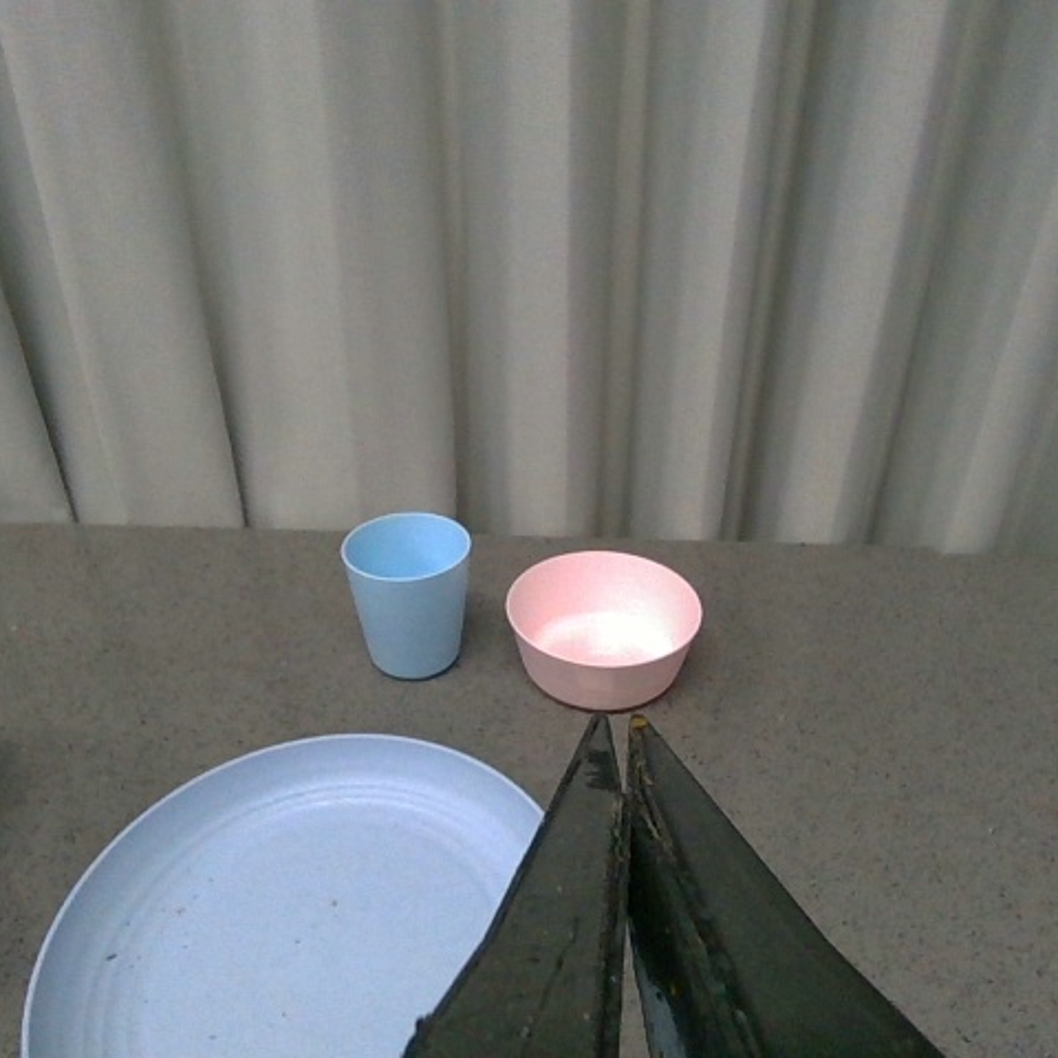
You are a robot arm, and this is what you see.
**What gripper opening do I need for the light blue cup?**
2.5 inches

